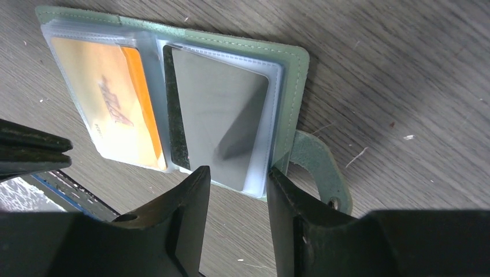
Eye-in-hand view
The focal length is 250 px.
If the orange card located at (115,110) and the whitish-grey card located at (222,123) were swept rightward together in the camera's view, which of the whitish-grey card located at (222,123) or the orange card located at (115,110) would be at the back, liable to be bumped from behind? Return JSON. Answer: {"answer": "the orange card"}
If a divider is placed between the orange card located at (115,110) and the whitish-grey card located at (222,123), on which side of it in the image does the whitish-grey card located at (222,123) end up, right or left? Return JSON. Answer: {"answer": "right"}
